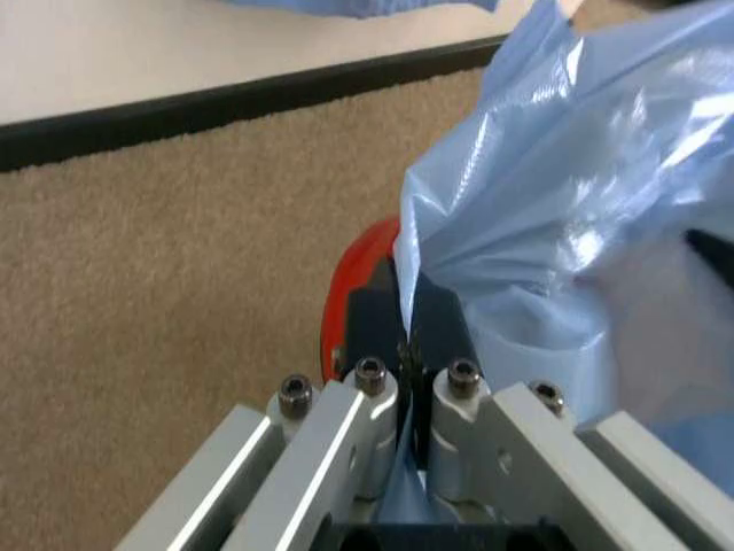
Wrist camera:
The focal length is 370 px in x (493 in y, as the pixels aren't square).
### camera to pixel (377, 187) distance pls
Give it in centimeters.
roughly 53.8 centimeters

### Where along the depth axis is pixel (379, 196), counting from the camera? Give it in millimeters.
roughly 535 millimeters

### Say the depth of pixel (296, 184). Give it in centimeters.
roughly 49.8 centimeters

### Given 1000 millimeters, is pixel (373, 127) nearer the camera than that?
yes

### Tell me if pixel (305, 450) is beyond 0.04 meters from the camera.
yes

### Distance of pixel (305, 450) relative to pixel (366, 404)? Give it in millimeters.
roughly 18 millimeters

